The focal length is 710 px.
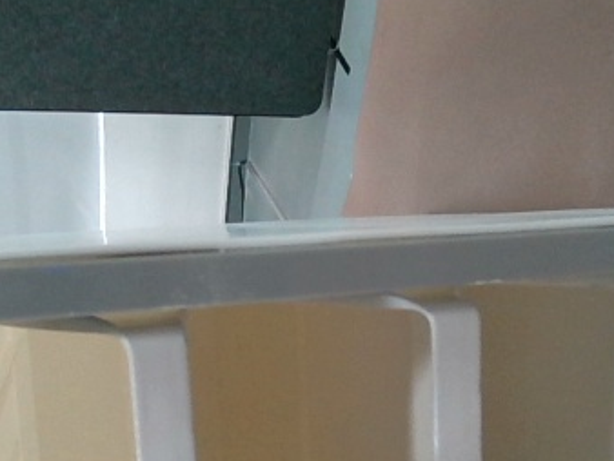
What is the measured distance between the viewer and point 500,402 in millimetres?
227

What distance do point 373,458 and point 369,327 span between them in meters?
0.039

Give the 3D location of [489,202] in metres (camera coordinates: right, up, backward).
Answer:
(0.110, 0.016, -0.438)

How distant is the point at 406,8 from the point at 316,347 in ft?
1.269

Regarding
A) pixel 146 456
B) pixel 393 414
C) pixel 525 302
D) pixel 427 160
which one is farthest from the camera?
pixel 427 160

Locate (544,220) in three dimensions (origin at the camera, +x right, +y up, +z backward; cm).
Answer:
(5.4, 0.2, -16.5)

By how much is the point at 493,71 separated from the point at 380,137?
0.163m

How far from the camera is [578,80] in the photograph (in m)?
0.364

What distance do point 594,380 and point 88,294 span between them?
0.152 m

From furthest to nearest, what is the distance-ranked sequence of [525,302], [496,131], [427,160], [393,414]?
1. [427,160]
2. [496,131]
3. [525,302]
4. [393,414]

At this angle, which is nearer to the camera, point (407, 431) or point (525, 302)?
point (407, 431)

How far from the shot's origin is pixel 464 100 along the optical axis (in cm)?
46.7

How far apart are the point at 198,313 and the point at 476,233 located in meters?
0.101

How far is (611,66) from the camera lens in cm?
34.4

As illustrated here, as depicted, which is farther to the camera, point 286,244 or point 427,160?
point 427,160

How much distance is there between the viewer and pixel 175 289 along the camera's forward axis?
131mm

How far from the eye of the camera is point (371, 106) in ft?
1.986

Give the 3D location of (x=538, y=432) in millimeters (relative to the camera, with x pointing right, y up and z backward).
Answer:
(73, -65, -222)

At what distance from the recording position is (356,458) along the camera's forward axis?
0.688ft

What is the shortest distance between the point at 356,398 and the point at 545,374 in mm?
61

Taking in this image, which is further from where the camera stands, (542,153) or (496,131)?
(496,131)

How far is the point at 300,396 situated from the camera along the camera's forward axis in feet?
0.758

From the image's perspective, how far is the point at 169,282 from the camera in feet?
0.430
